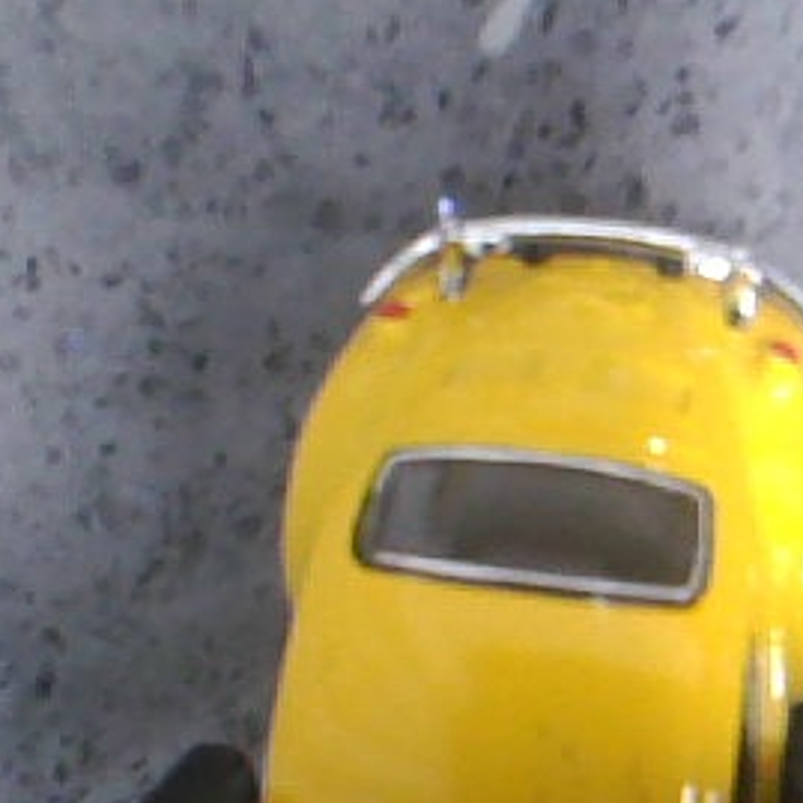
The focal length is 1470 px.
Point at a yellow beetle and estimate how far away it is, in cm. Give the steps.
Location: (568, 482)
Opposite edges: (274, 737), (776, 782)
Span in pixels = sqrt((776 - 274)**2 + (782 - 737)**2) = 504 px
Actual span ~ 3.4 cm
Depth = focal length * actual span / span in pixels = 1470 * 3.4 / 504 = 9.9 cm
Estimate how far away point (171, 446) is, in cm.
13.6
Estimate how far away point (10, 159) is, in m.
0.136
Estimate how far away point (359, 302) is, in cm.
13.2
